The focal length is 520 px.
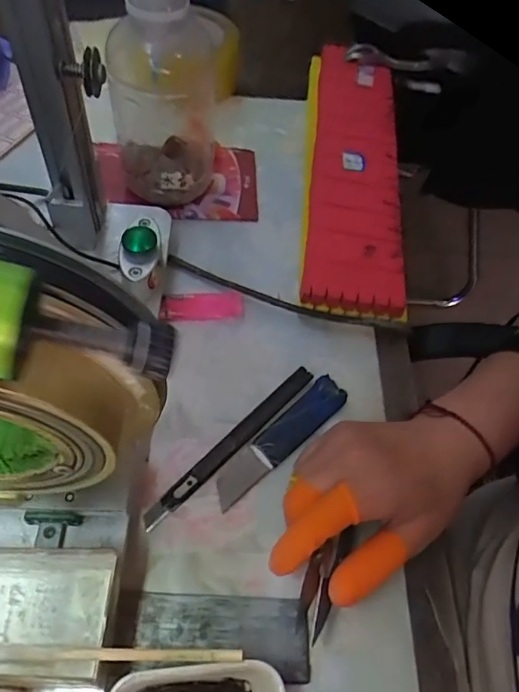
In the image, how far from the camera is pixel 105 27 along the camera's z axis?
54.2 cm

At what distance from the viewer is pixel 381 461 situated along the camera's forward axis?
0.888ft

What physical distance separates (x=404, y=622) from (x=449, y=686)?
0.117ft

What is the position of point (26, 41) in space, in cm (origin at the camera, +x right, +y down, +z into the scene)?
(-11.9, -15.6, 26.6)

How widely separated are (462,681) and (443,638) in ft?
0.07

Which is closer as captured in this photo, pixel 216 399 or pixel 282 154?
pixel 216 399

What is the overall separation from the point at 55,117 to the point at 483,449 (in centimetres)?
31.3

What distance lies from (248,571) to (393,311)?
20.1 centimetres

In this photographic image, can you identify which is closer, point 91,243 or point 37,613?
point 37,613

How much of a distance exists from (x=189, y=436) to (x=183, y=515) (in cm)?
4.9

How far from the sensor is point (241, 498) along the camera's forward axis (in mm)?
309

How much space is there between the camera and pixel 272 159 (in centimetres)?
47.9

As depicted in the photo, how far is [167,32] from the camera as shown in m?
0.33

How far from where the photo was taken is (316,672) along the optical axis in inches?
10.50

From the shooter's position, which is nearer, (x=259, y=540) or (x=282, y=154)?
(x=259, y=540)

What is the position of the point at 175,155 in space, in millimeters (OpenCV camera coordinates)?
(-67, -151, 412)

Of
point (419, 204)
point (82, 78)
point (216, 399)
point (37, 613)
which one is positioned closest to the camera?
point (37, 613)

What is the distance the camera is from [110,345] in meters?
0.12

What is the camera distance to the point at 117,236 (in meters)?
0.39

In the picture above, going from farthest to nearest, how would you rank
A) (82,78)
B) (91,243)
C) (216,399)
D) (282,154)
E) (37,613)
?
1. (282,154)
2. (91,243)
3. (216,399)
4. (82,78)
5. (37,613)

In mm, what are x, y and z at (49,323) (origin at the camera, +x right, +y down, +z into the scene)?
(-49, -5, 122)

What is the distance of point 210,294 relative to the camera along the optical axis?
38.4 cm

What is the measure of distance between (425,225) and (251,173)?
32.29 inches
